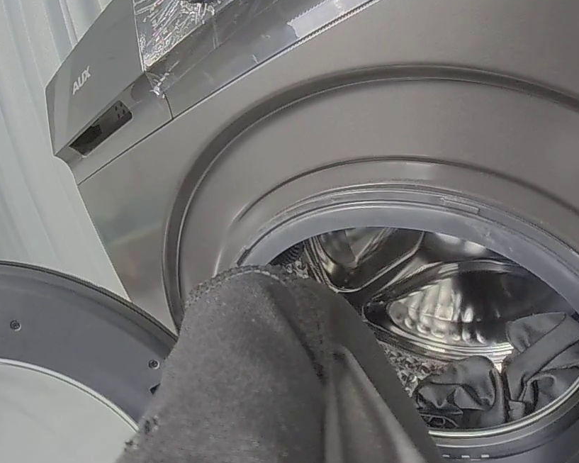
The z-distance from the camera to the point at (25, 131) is 145.7cm.
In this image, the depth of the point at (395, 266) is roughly 56.0cm.
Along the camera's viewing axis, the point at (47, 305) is 29.7cm out.
